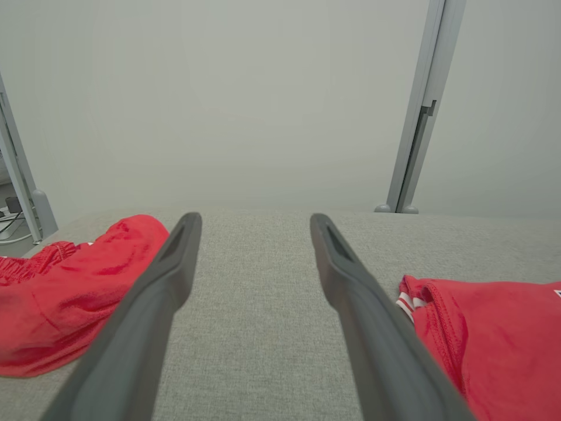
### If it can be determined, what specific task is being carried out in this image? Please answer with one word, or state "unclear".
Unclear

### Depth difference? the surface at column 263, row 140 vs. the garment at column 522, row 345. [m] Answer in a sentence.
The range offset of the surface at column 263, row 140 beyond the garment at column 522, row 345 is 0.480m.

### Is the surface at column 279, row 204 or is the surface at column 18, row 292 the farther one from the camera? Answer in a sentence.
Out of the surface at column 279, row 204 and the surface at column 18, row 292, the one further from the camera is the surface at column 279, row 204.

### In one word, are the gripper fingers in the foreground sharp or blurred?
Blurred

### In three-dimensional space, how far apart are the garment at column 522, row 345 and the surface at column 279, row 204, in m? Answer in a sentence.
The garment at column 522, row 345 and the surface at column 279, row 204 are 0.595m apart.

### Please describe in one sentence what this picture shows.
Two dark grey gripper fingers extend over a light grey surface with a piece of red fabric on either side, in front of a plain pale panel with metal posts.

